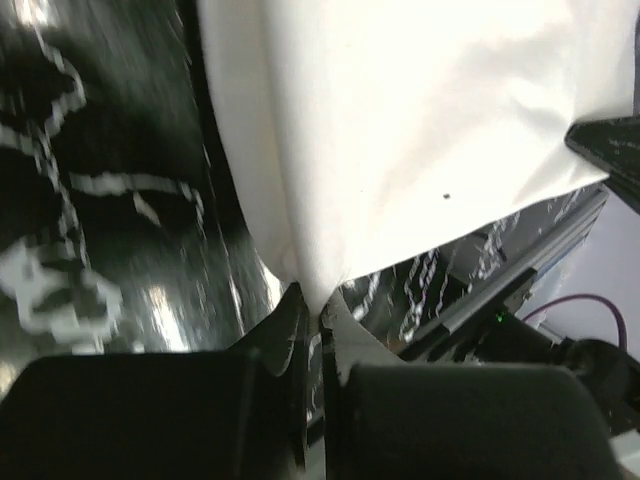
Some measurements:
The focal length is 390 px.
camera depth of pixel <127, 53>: 95 mm
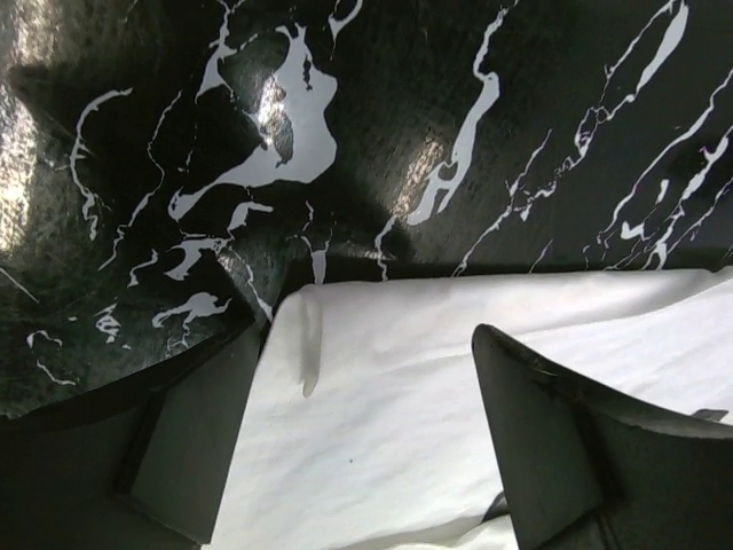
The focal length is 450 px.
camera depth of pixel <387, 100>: 126 mm
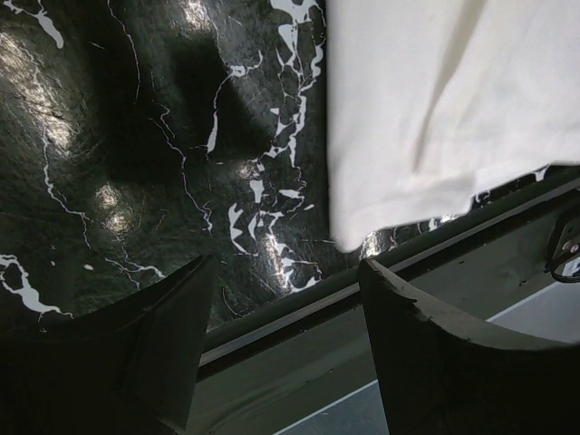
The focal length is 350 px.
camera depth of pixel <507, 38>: 196 mm
